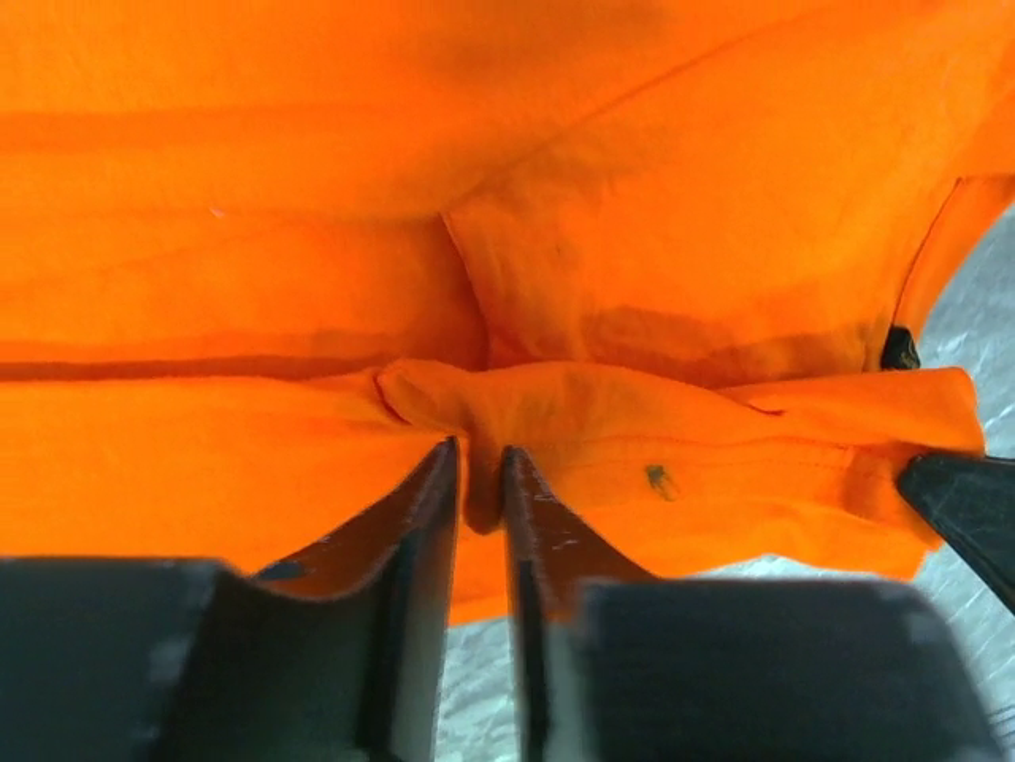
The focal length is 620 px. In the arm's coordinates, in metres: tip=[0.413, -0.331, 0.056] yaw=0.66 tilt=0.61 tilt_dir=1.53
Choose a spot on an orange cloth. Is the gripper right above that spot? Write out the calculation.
Orange cloth: at (482, 461)
Where the gripper would land: (477, 454)
Gap right in the image: about 0.002 m
Gap up in the image: about -0.003 m
Image right, in the arm's axes = (cos(yaw), sin(yaw)) = (cos(0.66), sin(0.66)) = (0.790, 0.613)
Image up, in the arm's axes = (-sin(yaw), cos(yaw)) = (-0.613, 0.790)
Move = gap right * image right + gap up * image up = 0.002 * (0.790, 0.613) + (-0.003) * (-0.613, 0.790) = (0.003, -0.001) m
New position = tip + move = (0.413, -0.331) + (0.003, -0.001) = (0.416, -0.332) m
Distance to move = sqrt(0.003^2 + (-0.001)^2) = 0.003 m
Lined up (within 0.02 m)? 0.003 < 0.02, so yes
